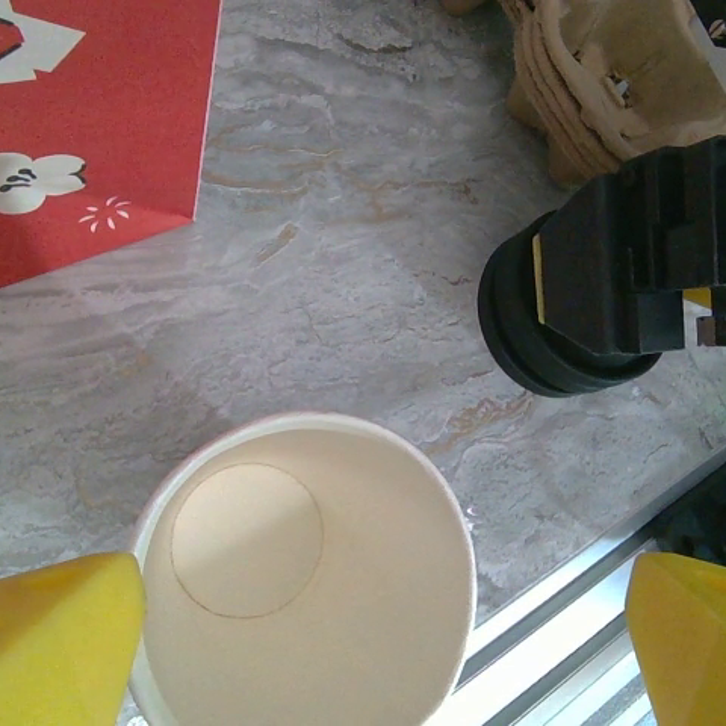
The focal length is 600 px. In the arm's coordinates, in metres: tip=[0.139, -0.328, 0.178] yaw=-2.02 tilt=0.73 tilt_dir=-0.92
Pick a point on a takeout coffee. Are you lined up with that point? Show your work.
Takeout coffee: at (316, 583)
Where the gripper would land, going straight down: (235, 522)
Offset right in the picture ≈ 0.031 m
Offset up in the picture ≈ -0.024 m
Picture right, in the arm's axes = (cos(yaw), sin(yaw)) = (cos(-2.02), sin(-2.02)) = (-0.434, -0.901)
Picture up, in the arm's axes = (-sin(yaw), cos(yaw)) = (0.901, -0.434)
Move = offset right × picture right + offset up × picture up = 0.031 × (-0.434, -0.901) + (-0.024) × (0.901, -0.434) = (-0.035, -0.018) m
Goal = tip + move = (0.139, -0.328) + (-0.035, -0.018) = (0.104, -0.346) m
Length of the move = √((-0.035)² + (-0.018)²) = 0.039 m
Lined up (within 0.02 m)? 0.039 ≥ 0.02, so no
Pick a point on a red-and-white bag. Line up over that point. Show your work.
Red-and-white bag: at (37, 136)
Where the gripper would land, going straight down: (235, 522)
Offset right in the picture ≈ -0.068 m
Offset up in the picture ≈ 0.105 m
Picture right, in the arm's axes = (cos(yaw), sin(yaw)) = (cos(-2.02), sin(-2.02)) = (-0.434, -0.901)
Picture up, in the arm's axes = (-sin(yaw), cos(yaw)) = (0.901, -0.434)
Move = offset right × picture right + offset up × picture up = -0.068 × (-0.434, -0.901) + 0.105 × (0.901, -0.434) = (0.124, 0.016) m
Goal = tip + move = (0.139, -0.328) + (0.124, 0.016) = (0.263, -0.312) m
Length of the move = √(0.124² + 0.016²) = 0.125 m
Already lined up (within 0.02 m)? 0.125 ≥ 0.02, so no
